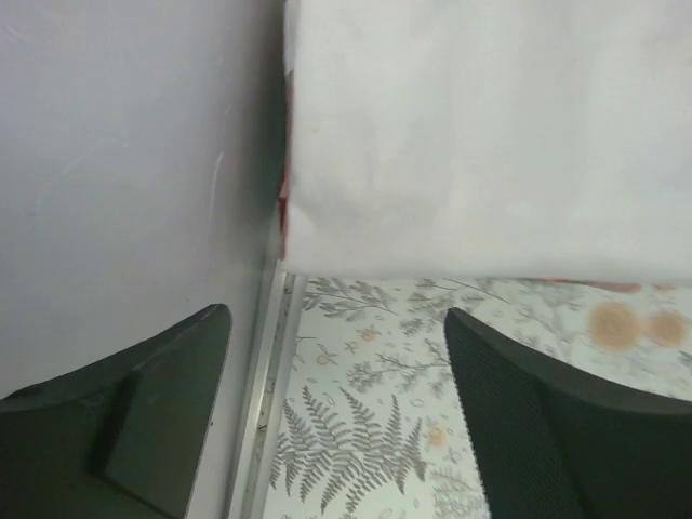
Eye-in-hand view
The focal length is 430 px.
point <228, 448> camera distance: 34.4 cm
farthest of point <522, 353> and point <522, 293>: point <522, 293>
distance camera to point <253, 406>: 35.6 cm
point <522, 293> distance from point <293, 260>: 20.6 cm
viewer distance to point <233, 48>: 25.6 cm
dist point <228, 448> to point <522, 353>: 30.7 cm
distance from camera to point <293, 260>: 23.9 cm
